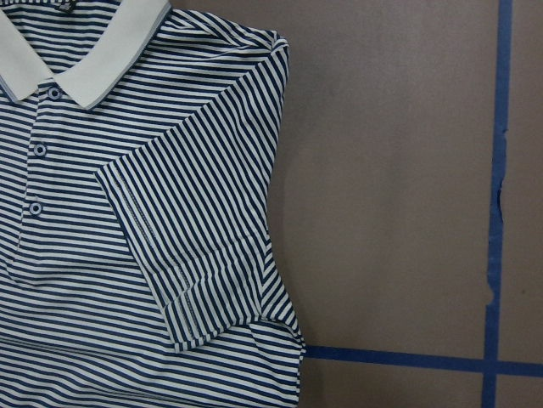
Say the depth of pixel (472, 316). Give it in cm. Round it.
approximately 29 cm
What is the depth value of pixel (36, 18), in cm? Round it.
approximately 34 cm
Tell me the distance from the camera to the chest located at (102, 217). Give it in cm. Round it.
approximately 32 cm
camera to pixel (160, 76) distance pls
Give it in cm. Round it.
approximately 33 cm
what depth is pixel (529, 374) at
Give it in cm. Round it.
approximately 29 cm
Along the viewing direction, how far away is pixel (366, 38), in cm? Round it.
approximately 31 cm
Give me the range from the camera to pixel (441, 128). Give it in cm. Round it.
approximately 30 cm
